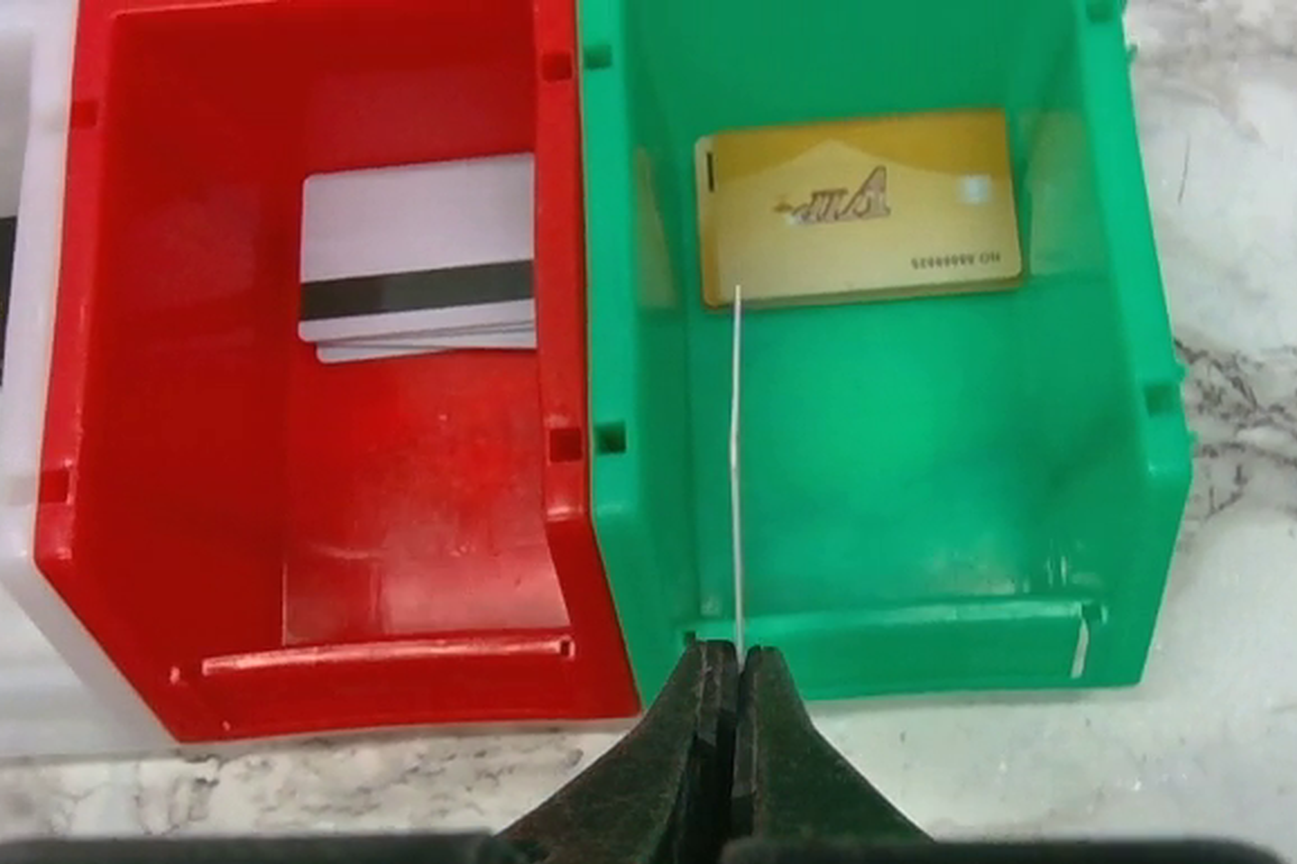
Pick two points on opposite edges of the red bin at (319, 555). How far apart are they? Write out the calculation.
Physical size ≈ 12.0 cm
Edges: (50, 376), (581, 345)
Apparent size = √((581 − 50)² + (376 − 345)²) = 532 px
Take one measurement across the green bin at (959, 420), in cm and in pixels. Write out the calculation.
Physical size ≈ 12.0 cm
Edges: (588, 352), (1171, 336)
Apparent size = √((1171 − 588)² + (352 − 336)²) = 583 px
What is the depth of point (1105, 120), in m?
0.207
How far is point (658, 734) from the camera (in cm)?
10.5
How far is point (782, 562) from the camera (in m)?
0.271
